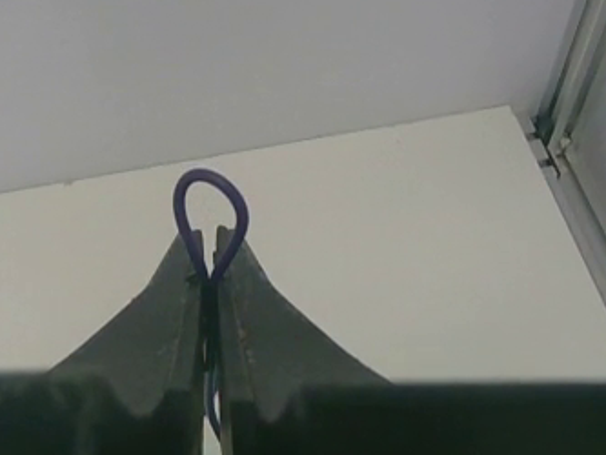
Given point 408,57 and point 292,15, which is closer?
point 292,15

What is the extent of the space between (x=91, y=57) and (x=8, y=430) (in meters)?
0.52

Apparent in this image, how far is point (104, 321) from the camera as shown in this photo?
557mm

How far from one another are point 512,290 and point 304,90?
0.22 meters

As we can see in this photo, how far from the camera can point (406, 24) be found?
546 millimetres

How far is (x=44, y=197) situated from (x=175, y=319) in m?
0.57

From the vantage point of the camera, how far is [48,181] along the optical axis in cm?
62.6

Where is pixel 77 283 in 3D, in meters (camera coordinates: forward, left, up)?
(0.577, 0.187, -0.046)

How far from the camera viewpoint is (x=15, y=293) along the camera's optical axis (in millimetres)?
573

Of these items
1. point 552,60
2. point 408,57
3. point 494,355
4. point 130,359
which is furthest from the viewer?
point 552,60

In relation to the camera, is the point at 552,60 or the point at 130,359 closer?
the point at 130,359

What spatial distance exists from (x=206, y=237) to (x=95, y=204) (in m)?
0.11

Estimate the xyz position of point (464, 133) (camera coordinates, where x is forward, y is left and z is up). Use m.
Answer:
(0.638, -0.141, 0.083)

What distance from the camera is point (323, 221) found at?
59.8 cm

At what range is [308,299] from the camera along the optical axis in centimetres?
56.2

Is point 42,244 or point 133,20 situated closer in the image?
point 133,20

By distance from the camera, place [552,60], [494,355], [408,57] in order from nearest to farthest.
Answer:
1. [494,355]
2. [408,57]
3. [552,60]

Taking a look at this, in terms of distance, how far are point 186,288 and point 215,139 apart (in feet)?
1.71

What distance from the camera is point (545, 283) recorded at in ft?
1.84

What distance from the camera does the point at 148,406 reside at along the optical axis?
41 millimetres

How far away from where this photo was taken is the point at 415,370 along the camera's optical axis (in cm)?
53.2

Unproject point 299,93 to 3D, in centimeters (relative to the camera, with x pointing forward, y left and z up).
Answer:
(59.0, 0.3, 11.2)

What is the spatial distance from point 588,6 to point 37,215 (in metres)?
0.48
